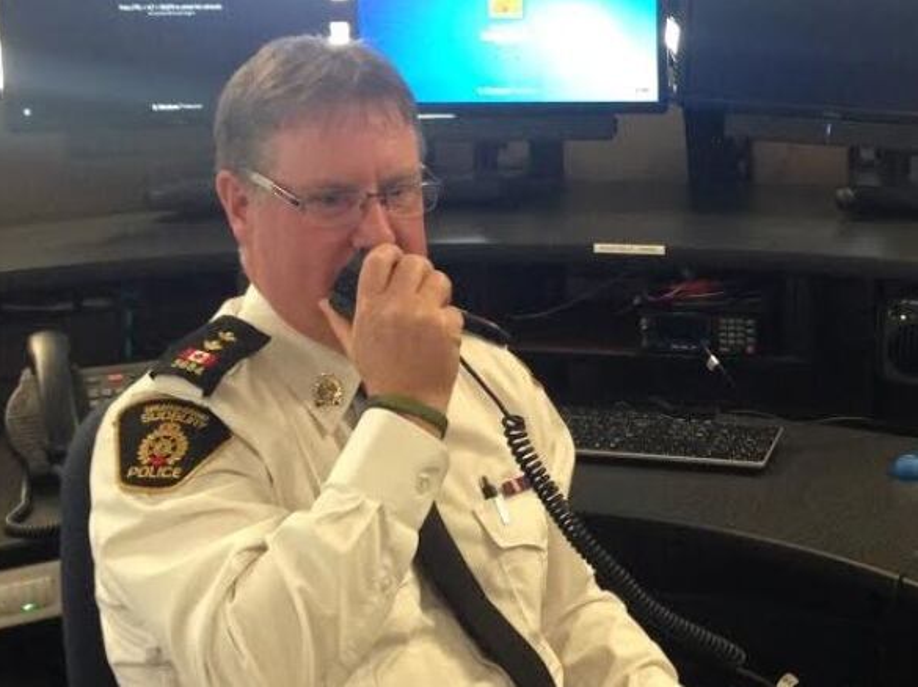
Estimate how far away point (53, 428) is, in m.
1.902
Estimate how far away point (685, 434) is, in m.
1.882
